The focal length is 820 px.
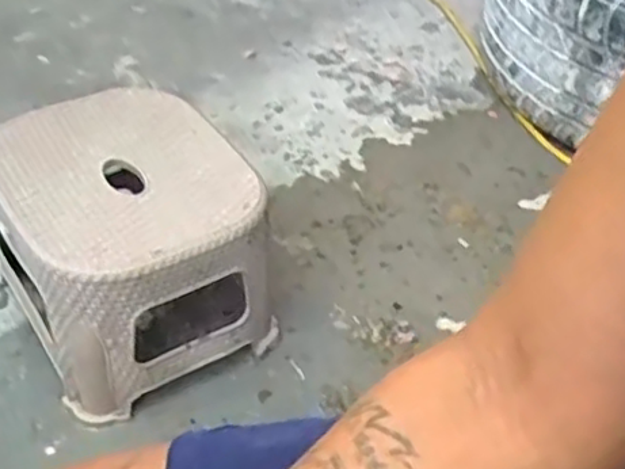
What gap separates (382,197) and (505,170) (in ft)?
0.592

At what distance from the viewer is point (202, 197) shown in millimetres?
762

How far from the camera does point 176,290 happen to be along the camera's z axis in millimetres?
722

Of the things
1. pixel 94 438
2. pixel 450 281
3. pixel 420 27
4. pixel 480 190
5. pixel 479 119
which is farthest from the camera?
pixel 420 27

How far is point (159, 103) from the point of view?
858 millimetres

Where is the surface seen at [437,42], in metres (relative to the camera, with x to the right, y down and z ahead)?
(0.214, -0.330, 1.412)

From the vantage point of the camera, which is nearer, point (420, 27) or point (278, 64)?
point (278, 64)

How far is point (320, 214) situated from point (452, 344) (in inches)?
28.65

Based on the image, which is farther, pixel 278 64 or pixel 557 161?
pixel 278 64

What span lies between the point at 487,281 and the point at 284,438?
588 mm

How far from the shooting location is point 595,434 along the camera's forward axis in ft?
0.931

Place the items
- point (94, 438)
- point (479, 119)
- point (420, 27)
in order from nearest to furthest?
point (94, 438) < point (479, 119) < point (420, 27)

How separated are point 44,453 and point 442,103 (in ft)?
2.660

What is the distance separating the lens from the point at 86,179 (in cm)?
76.7

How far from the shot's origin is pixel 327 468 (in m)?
0.316

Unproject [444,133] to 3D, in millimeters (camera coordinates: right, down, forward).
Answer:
(196, -151, 1227)

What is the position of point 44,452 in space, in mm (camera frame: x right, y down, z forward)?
(-244, 198, 746)

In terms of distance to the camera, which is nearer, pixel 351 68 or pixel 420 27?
pixel 351 68

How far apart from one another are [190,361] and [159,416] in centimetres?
6.2

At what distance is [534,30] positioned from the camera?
116.8 centimetres

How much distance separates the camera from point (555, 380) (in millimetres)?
282

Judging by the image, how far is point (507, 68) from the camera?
1223mm

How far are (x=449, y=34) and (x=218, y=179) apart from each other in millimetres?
782
